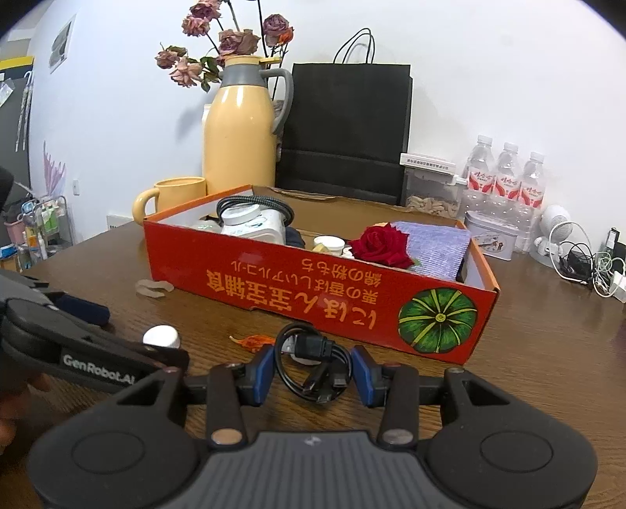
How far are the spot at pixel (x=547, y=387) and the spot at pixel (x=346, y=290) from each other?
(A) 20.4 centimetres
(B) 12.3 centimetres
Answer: A
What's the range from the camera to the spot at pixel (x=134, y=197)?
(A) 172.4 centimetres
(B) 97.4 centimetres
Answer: B
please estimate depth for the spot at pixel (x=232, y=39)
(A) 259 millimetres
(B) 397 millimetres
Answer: B
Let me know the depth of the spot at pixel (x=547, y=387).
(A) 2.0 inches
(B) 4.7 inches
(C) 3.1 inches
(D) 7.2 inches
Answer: D
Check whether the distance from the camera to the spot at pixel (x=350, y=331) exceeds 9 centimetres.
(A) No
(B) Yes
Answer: B
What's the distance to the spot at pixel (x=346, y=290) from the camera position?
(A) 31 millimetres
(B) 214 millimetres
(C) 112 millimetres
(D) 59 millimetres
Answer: B
